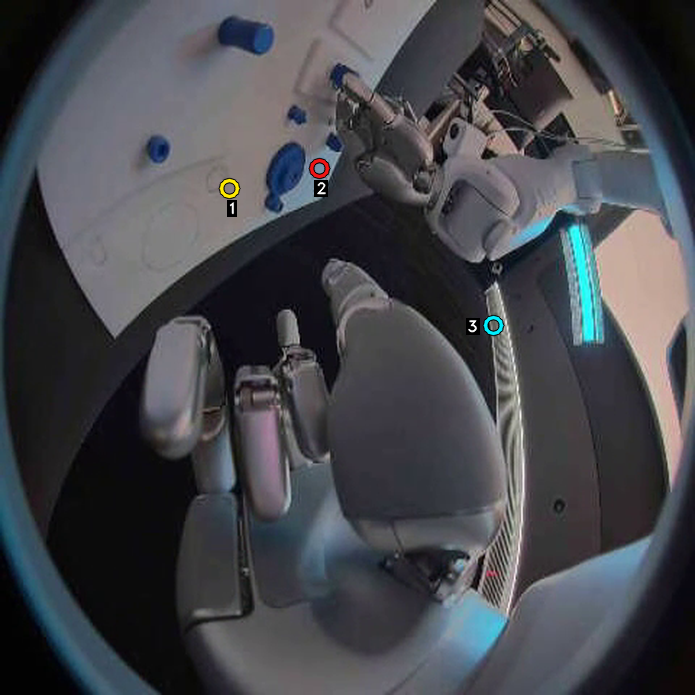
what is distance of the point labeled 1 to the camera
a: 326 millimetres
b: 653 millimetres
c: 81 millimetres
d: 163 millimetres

d

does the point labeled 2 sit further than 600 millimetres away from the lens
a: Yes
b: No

b

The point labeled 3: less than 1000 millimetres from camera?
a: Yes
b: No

b

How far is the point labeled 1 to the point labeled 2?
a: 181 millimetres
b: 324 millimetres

a

